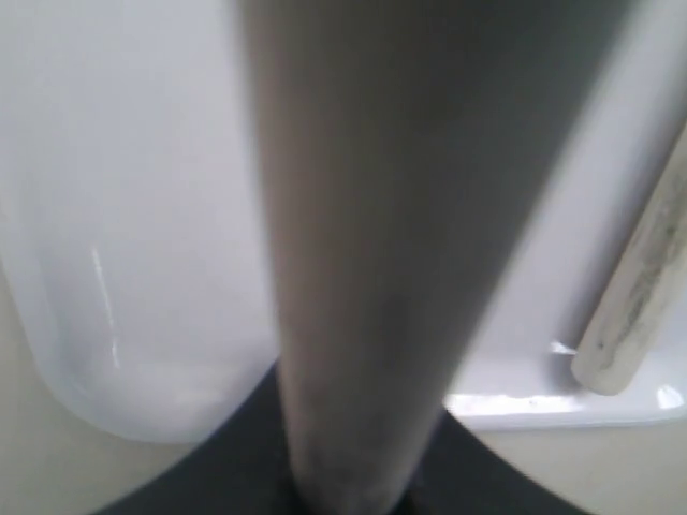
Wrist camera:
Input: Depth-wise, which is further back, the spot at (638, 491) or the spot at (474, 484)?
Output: spot at (638, 491)
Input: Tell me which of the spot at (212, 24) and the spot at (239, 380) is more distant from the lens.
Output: spot at (239, 380)
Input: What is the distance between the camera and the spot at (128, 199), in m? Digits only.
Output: 0.107
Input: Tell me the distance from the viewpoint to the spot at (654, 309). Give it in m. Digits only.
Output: 0.129
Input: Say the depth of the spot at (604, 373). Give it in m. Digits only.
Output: 0.142
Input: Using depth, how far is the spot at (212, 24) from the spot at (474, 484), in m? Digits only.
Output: 0.082
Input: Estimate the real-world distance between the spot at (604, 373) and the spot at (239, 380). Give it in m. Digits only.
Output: 0.097
